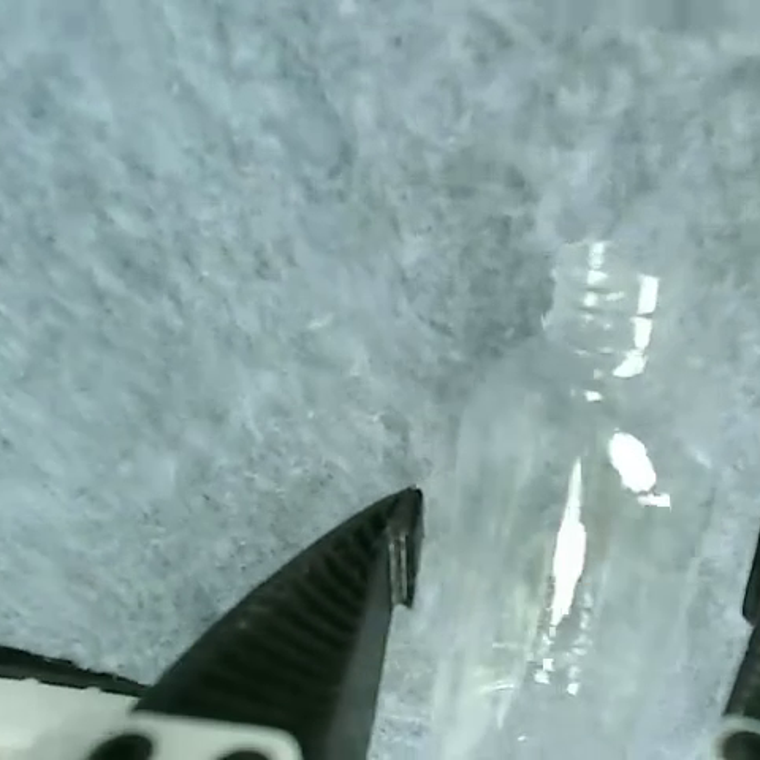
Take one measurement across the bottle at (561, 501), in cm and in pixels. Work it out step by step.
Actual size ≈ 5.1 cm
Edge pixels: (449, 498), (705, 507)
Size in the image = √((705 − 449)² + (507 − 498)²) = 256 px
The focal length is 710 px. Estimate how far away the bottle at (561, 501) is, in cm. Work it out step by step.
Distance = focal length × actual size ÷ size in the image = 710 × 5.1 ÷ 256 = 14.1 cm
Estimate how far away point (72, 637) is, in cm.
16.6
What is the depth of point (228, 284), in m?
0.126
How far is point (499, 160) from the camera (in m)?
0.115
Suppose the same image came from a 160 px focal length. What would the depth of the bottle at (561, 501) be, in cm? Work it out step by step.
Distance = focal length × actual size ÷ size in the image = 160 × 5.1 ÷ 256 = 3.2 cm
